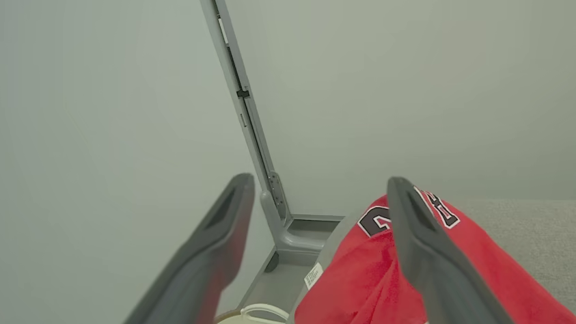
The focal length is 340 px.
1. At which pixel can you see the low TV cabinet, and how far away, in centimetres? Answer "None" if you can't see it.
None
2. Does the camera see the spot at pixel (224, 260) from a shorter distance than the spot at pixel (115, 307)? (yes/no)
yes
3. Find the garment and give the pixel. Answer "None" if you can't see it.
(352, 316)
